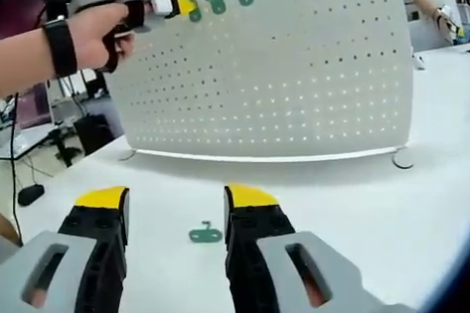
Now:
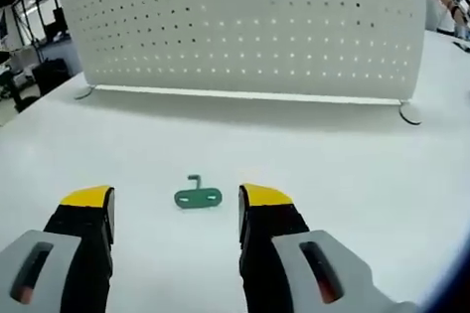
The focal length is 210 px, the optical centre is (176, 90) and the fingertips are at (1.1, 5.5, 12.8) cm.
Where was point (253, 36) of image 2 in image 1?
[268, 100]
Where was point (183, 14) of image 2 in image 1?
[211, 84]
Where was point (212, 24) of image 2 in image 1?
[235, 91]
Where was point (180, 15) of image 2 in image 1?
[209, 85]
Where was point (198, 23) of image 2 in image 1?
[224, 91]
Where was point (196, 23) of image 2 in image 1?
[223, 91]
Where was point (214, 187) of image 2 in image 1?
[220, 229]
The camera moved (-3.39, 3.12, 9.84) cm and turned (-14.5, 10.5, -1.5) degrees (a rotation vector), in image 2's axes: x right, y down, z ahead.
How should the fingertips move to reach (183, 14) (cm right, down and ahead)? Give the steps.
Same point in image 1: (211, 84)
Lens distortion: too large to triangulate
Depth ≈ 31.4 cm
Right of the camera ≈ 1.1 cm
Down from the camera ≈ -11.9 cm
Offset = (right, down, depth) - fingertips = (1.1, -11.9, 31.4) - (1.1, 5.5, 12.8) = (0.0, -17.4, 18.6) cm
If I closed now, would that point be between the fingertips? no
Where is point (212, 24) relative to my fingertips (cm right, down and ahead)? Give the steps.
Same point in image 1: (235, 91)
Lens distortion: too large to triangulate
Depth ≈ 30.2 cm
Right of the camera ≈ 5.4 cm
Down from the camera ≈ -9.9 cm
Offset = (right, down, depth) - fingertips = (5.4, -9.9, 30.2) - (1.1, 5.5, 12.8) = (4.3, -15.4, 17.4) cm
If I closed now, would that point be between the fingertips? no
